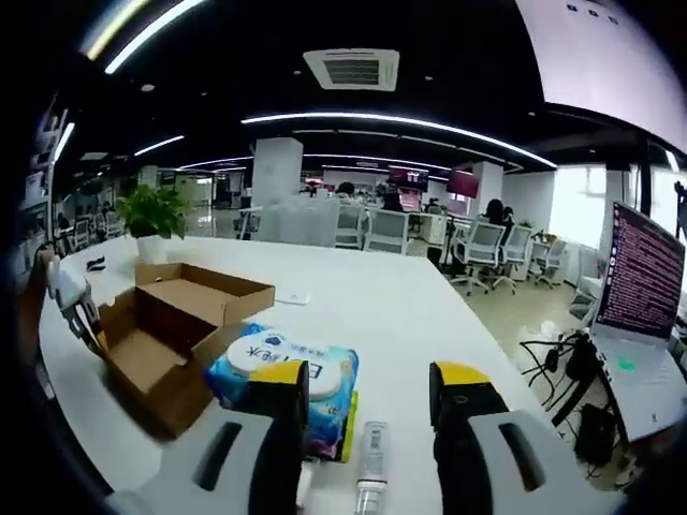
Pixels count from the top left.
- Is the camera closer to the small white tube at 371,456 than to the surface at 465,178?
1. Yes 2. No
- 1. Yes
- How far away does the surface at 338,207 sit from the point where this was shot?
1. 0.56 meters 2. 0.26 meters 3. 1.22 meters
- 3. 1.22 meters
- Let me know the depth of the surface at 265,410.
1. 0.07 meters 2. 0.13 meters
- 1. 0.07 meters
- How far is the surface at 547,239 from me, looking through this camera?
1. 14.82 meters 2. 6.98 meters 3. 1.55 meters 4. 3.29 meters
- 4. 3.29 meters
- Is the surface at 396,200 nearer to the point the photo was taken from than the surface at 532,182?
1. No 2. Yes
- 2. Yes
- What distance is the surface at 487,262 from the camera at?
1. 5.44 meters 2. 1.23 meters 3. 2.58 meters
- 3. 2.58 meters
